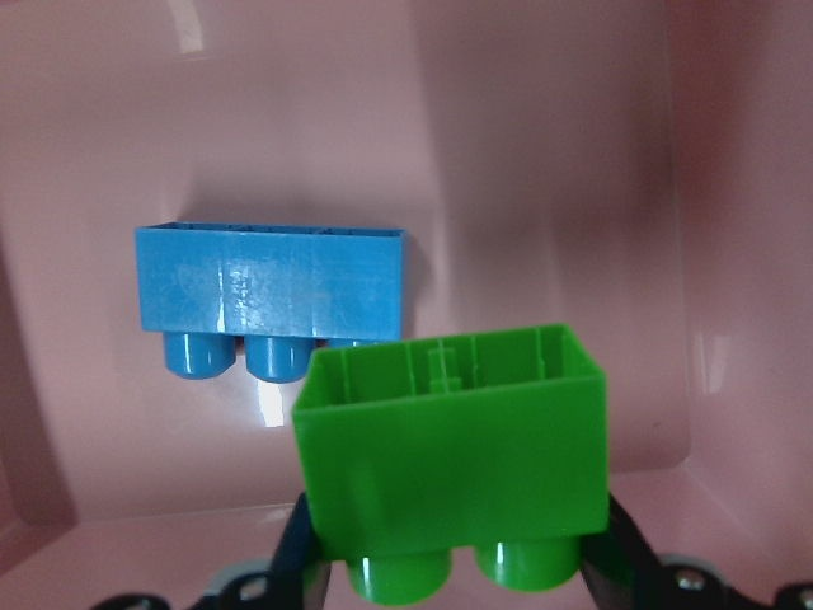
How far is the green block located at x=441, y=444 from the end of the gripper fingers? Roughly 5.4 centimetres
